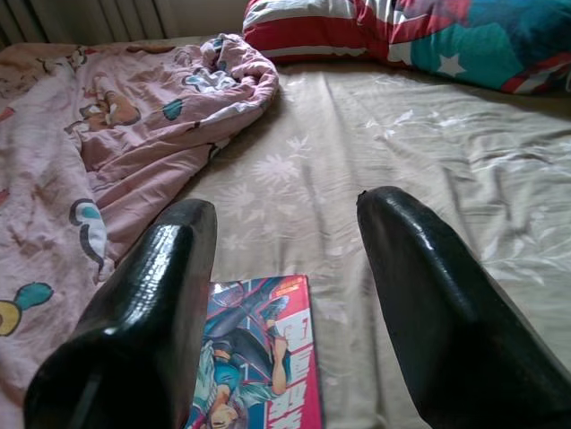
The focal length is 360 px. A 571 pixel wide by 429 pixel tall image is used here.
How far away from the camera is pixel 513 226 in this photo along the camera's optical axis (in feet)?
1.697

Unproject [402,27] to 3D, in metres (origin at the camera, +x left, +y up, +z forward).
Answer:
(-0.285, 0.454, 0.870)

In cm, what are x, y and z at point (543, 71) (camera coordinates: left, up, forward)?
(-53.0, 29.4, 73.5)

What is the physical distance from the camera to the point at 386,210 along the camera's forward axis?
0.085 metres

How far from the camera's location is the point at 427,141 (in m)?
0.703

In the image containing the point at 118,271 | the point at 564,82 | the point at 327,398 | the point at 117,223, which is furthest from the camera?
the point at 564,82

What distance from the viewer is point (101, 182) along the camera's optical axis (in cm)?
59.7

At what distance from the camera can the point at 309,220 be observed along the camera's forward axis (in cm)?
55.5

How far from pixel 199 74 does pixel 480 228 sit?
2.624 feet

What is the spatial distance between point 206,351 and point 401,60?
0.844m

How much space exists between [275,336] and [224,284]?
0.104 metres

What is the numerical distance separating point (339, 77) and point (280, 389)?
2.632 feet

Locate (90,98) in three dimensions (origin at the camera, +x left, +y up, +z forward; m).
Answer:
(0.508, 0.303, 0.934)

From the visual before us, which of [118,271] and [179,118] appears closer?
[118,271]

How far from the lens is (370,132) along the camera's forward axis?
29.16 inches

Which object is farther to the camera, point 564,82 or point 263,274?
point 564,82

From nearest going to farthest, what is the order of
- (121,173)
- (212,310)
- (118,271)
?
(118,271)
(212,310)
(121,173)

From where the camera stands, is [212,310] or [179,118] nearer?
[212,310]

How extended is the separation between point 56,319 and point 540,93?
3.188 ft

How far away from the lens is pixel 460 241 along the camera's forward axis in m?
0.069

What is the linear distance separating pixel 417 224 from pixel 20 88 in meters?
1.243

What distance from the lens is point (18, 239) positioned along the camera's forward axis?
50.1 centimetres

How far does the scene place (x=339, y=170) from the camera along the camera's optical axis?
2.137 ft
